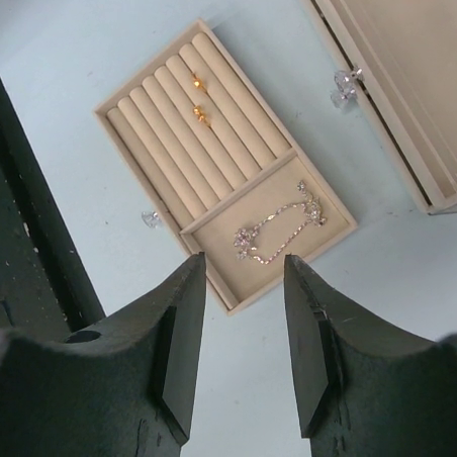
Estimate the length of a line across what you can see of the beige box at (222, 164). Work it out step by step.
True size ≈ 13.3 cm
Opposite edges: (158, 212), (280, 122)
Size in the image = √((280 − 158)² + (212 − 122)²) = 152 px
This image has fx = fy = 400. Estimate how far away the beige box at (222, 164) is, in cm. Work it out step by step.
Distance = focal length × true size / size in the image = 400 × 13.3 / 152 = 35.0 cm
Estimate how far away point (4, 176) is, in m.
0.419
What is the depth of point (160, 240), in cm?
37.8
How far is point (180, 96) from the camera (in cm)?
36.2
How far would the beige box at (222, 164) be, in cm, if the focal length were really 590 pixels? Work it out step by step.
Distance = focal length × true size / size in the image = 590 × 13.3 / 152 = 51.6 cm
